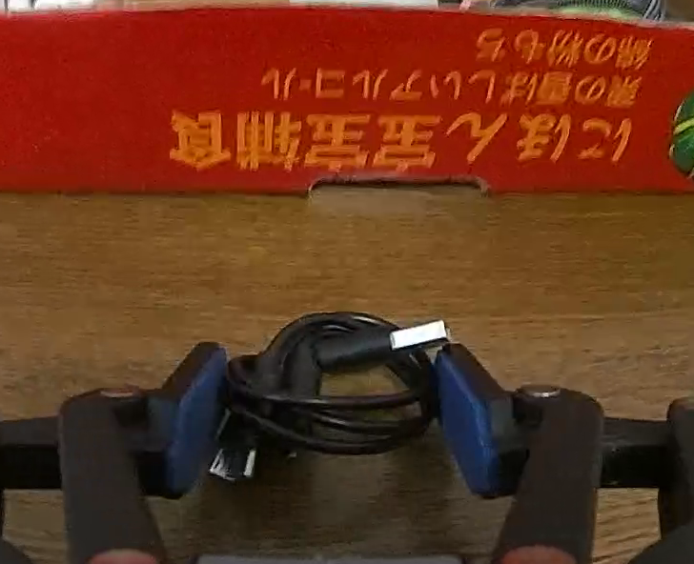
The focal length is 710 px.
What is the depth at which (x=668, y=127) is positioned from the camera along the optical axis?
226mm

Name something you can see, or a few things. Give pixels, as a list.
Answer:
- coiled cable (329, 389)

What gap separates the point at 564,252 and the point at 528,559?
170 millimetres

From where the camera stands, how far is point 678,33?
0.198 m

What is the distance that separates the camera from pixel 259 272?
0.689 ft

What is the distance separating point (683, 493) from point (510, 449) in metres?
0.030

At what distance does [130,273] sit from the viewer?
0.677ft

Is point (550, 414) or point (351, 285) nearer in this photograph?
point (550, 414)

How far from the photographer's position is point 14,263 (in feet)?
0.676

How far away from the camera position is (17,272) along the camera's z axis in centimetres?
20.3

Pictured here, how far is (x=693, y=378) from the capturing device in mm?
186

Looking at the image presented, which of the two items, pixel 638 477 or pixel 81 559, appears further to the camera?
pixel 638 477

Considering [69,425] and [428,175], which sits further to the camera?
[428,175]

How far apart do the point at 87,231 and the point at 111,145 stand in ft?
0.095

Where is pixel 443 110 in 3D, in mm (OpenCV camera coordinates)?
(30, -53, 215)

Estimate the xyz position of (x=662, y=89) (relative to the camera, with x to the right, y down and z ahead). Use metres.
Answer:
(0.105, -0.061, 0.214)

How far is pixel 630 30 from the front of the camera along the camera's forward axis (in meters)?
0.197

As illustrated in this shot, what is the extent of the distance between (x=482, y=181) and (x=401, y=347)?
102 millimetres
